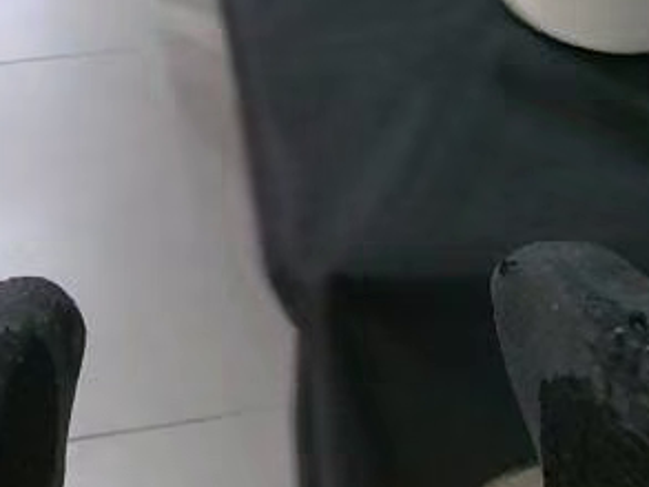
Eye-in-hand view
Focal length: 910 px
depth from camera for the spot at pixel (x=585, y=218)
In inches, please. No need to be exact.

9 in

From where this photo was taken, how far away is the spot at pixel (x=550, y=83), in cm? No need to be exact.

26 cm

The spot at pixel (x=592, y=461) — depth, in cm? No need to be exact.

8 cm

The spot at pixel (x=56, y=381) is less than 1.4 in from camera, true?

No

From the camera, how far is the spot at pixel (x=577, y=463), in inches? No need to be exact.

3 in

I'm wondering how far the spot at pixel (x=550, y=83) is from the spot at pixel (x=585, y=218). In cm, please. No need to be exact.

5 cm

